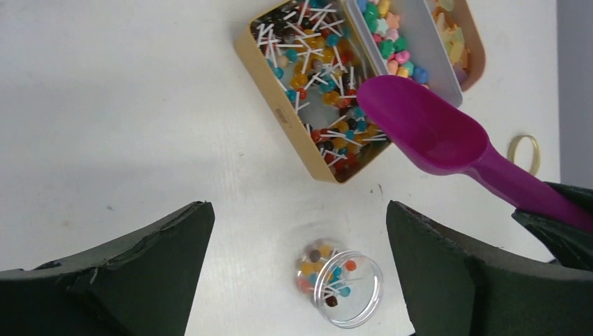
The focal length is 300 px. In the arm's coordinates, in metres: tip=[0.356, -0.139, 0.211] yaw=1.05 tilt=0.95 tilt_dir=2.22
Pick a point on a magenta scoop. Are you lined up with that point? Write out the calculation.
Magenta scoop: pixel (441, 139)
Going straight down, the gripper lands at: (212, 182)
Gap right in the picture ~ 0.149 m
Gap up in the picture ~ 0.042 m
Picture right, in the arm's axes = (cos(yaw), sin(yaw)) = (cos(1.05), sin(1.05)) = (0.498, 0.867)
Picture up, in the arm's axes = (-sin(yaw), cos(yaw)) = (-0.867, 0.498)
Move = gap right * picture right + gap up * picture up = 0.149 * (0.498, 0.867) + 0.042 * (-0.867, 0.498) = (0.038, 0.150) m
Goal = tip + move = (0.356, -0.139) + (0.038, 0.150) = (0.394, 0.011) m
Length of the move = sqrt(0.038**2 + 0.150**2) = 0.155 m
Lined up (within 0.02 m)? 0.155 >= 0.02, so no
